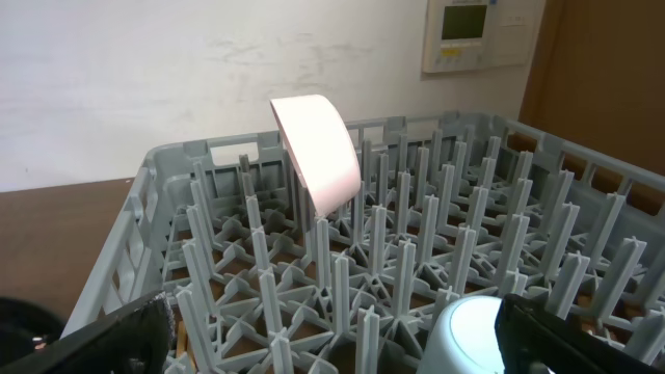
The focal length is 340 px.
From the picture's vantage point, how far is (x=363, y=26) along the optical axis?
1.860 ft

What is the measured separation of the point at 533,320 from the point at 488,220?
37.0 cm

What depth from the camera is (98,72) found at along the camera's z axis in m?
0.507

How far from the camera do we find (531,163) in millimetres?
453

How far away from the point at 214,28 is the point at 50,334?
44.1 centimetres

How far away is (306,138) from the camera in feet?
0.875

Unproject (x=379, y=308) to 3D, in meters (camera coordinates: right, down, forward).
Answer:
(0.045, 0.108, 0.299)

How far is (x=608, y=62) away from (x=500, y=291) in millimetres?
501

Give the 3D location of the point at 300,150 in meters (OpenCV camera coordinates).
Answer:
(-0.022, -0.028, 0.264)

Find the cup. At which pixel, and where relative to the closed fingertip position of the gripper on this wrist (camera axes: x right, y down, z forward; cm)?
[473, 332], offset (7.3, 4.0, 7.6)

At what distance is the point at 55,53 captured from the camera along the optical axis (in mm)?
485

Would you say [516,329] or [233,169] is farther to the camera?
[233,169]

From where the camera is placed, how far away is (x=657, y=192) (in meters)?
0.343

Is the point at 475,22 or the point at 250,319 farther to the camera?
the point at 475,22

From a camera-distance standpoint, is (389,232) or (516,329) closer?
(516,329)

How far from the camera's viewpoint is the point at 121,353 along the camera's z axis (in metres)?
0.073

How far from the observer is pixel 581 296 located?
1.035ft

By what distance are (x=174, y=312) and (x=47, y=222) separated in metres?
0.305
